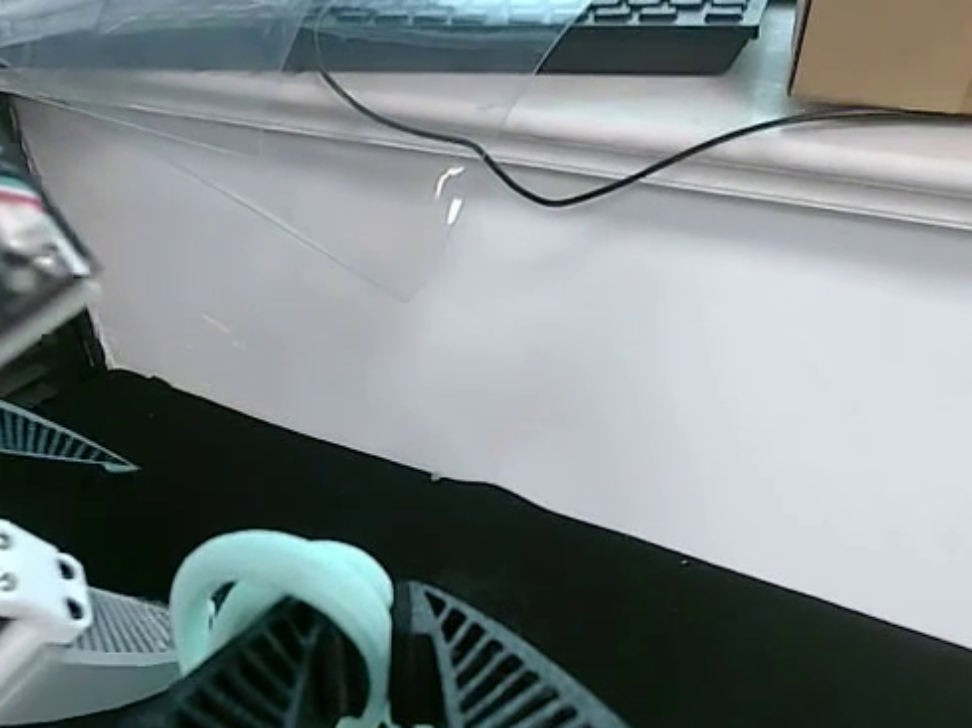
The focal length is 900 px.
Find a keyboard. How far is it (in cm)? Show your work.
Position in the image: (583, 22)
Opposite edges: (323, 29), (758, 29)
Apparent size = 758 - 323 = 435 px
Actual size ≈ 20.1 cm
Depth = focal length * actual size / apparent size = 900 * 20.1 / 435 = 41.6 cm
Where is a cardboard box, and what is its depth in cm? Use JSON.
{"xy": [923, 42], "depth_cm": 30.1}
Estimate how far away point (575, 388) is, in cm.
52.0
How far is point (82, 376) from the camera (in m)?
0.83
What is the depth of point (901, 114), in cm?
33.1
